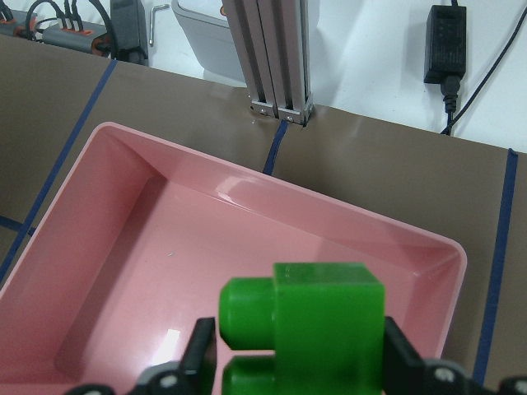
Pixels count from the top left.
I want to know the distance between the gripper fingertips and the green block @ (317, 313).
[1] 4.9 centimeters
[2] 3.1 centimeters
2
